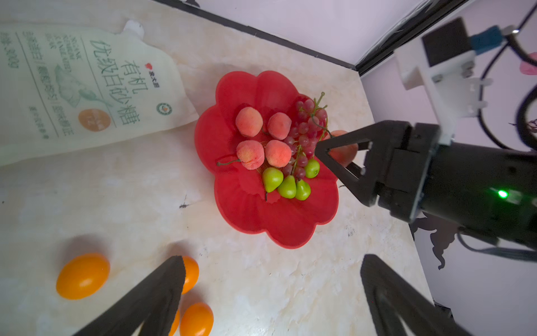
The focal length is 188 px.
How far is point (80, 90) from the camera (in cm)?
20.1
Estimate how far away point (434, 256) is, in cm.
54.9
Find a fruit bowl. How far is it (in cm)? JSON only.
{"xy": [276, 221], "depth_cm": 26.5}
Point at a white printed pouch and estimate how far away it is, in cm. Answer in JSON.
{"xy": [81, 87], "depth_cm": 20.3}
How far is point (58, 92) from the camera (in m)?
0.190
